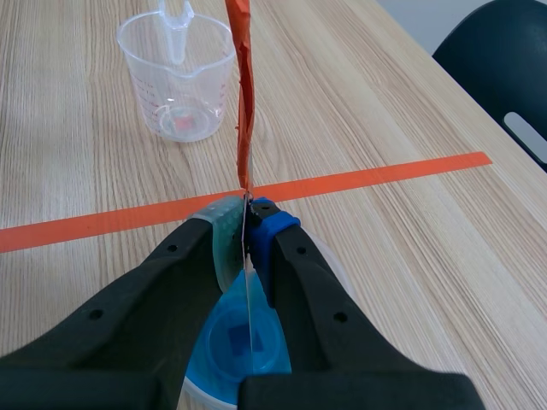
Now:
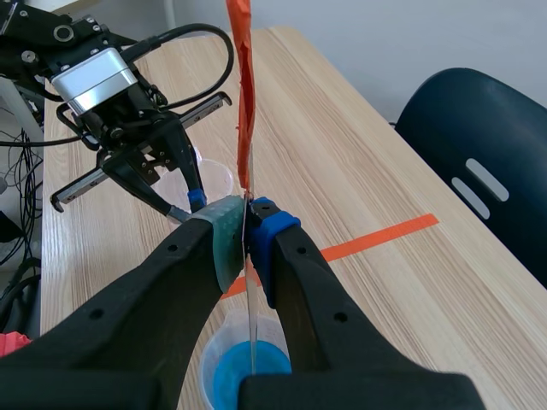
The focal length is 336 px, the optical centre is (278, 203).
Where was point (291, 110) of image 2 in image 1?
[310, 19]
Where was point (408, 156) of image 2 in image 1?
[452, 89]
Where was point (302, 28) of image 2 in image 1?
out of view
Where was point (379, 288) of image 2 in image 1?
[422, 228]
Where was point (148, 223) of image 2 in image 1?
[105, 107]
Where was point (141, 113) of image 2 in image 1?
out of view
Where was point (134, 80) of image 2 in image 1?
out of view
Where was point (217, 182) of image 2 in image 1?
[213, 52]
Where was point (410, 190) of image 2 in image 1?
[456, 124]
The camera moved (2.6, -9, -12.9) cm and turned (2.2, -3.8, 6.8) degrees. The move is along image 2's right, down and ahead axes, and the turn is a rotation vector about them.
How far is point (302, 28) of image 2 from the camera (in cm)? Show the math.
In image 1: out of view, so can't triangulate
Depth: about 94.9 cm
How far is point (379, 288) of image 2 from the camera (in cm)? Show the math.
In image 1: (422, 228)
Lens distortion: small
Corrected for the turn = (422, 228) rotated by (-2.2, 3.8, -6.8) degrees = (452, 223)
Parallax in x = 452 - 379 = 73 px
Pixels from centre = 452 - 278 = 174 px
Depth = (focal length * move right - pixels from centre * move ahead) / parallax = (336 * 2.6 - 174 * (-12.9)) / 73 = (873.6 - (-2244.6)) / 73 = 3118.2 / 73 = 42.7 cm
